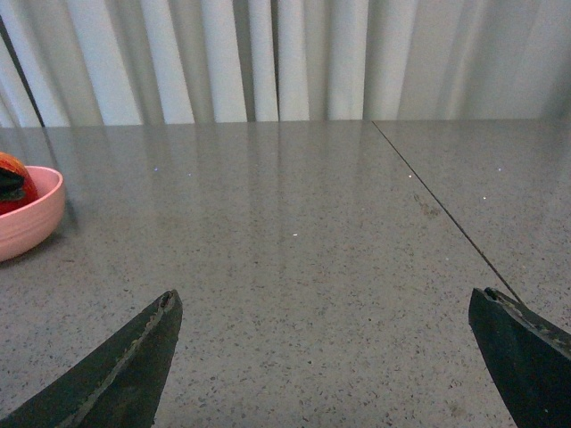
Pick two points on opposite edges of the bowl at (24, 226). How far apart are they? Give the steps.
Actual size ≈ 9.7 cm
Edges: (8, 258), (55, 170)
Size in pixels = √((55 − 8)² + (258 − 170)²) = 100 px
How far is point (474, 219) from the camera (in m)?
0.375
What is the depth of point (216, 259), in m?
0.322
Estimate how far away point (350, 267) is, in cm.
30.7
